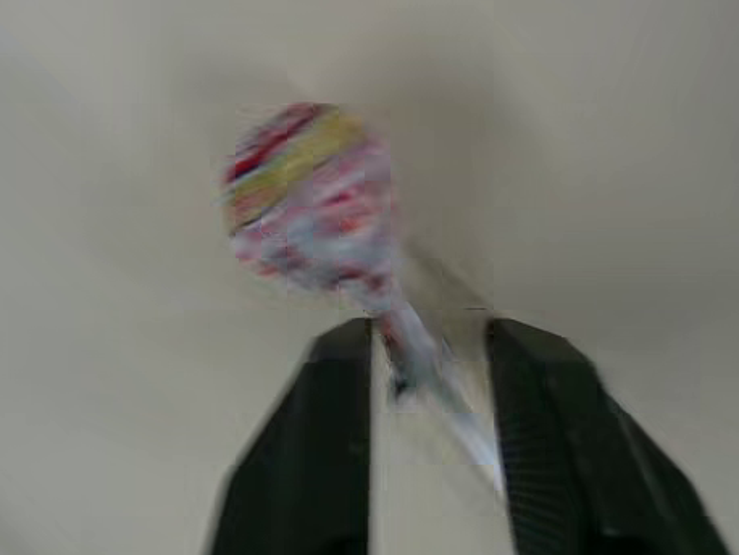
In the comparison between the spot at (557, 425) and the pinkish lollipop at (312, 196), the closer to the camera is the spot at (557, 425).
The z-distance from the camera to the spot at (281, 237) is 9.1 cm.
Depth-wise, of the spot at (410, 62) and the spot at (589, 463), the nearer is the spot at (589, 463).
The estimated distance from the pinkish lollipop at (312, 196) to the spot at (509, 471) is 4.7 cm.
